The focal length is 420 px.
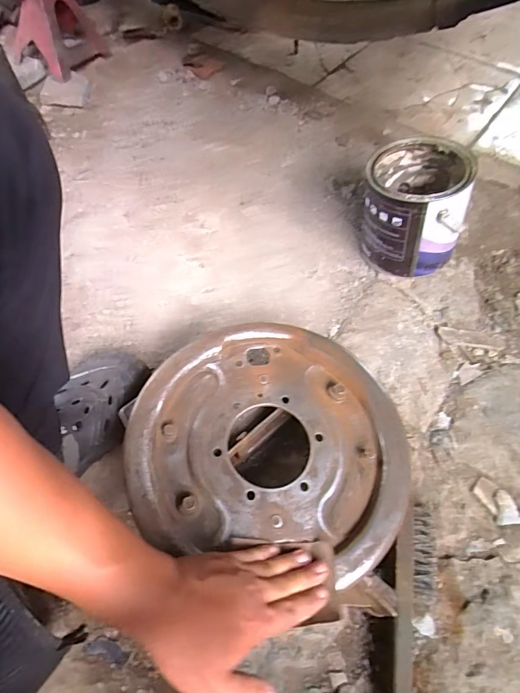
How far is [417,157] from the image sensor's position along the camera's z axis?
62.8 cm

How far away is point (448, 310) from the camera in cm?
64.8

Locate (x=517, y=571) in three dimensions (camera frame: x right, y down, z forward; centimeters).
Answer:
(29.0, 25.4, 47.7)

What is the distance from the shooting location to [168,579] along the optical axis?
11.94 inches

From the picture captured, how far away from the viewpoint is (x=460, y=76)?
0.930m

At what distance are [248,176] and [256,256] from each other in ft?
0.619

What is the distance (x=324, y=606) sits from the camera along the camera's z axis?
0.372 m

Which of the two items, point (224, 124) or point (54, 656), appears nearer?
point (54, 656)

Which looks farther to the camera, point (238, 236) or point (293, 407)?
point (238, 236)

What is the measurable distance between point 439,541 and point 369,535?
0.138 m

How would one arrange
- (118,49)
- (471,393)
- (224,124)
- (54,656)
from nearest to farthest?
(54,656), (471,393), (224,124), (118,49)

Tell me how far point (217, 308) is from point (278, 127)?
447mm

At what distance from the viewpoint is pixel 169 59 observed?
3.221 feet

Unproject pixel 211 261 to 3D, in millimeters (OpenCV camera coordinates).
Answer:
(-84, -147, 733)

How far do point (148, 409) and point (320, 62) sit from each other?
0.945m

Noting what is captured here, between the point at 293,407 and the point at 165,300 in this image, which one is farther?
the point at 165,300

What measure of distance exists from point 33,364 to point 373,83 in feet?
3.146

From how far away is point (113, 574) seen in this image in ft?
0.888

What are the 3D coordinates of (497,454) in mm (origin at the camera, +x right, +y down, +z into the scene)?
(308, 140, 549)

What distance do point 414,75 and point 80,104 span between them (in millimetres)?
753

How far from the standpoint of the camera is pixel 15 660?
1.181 feet

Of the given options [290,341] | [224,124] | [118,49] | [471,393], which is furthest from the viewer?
[118,49]

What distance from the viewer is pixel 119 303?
2.250 ft
